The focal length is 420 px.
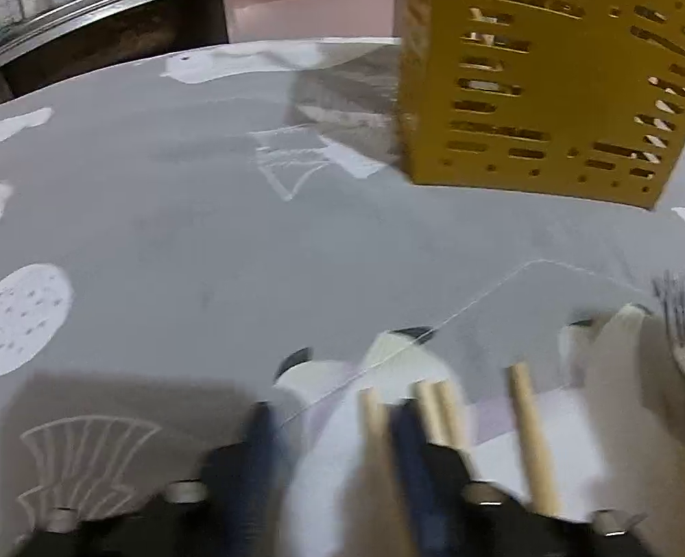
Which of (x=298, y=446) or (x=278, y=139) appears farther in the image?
(x=278, y=139)

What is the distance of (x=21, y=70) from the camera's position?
63.6cm

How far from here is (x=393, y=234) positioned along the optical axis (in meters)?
0.174

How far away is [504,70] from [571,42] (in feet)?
0.111

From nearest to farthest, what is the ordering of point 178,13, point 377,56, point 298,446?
point 298,446
point 377,56
point 178,13

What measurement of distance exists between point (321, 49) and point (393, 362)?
0.845 feet

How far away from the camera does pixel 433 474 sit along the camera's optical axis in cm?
8.5

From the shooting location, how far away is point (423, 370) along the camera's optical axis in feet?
0.439

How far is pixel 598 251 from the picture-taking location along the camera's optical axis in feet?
0.561

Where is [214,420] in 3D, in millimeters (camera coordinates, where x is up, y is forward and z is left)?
(-43, 121, 39)

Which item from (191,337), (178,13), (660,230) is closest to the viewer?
(191,337)

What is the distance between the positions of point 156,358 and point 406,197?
12.5cm

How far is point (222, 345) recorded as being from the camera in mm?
138

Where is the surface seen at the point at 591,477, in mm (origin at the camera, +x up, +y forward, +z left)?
(-61, 106, -79)

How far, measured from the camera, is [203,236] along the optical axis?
0.559 ft

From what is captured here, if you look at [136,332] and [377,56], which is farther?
[377,56]

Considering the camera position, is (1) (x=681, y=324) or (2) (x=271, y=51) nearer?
(1) (x=681, y=324)

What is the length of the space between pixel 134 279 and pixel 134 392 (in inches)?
1.98

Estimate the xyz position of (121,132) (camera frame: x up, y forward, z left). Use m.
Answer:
(0.095, 0.230, 0.138)

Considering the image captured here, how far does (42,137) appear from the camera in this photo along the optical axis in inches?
9.42

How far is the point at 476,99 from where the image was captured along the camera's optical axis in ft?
0.539

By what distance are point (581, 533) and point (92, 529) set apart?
99 mm

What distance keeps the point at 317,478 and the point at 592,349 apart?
109 millimetres
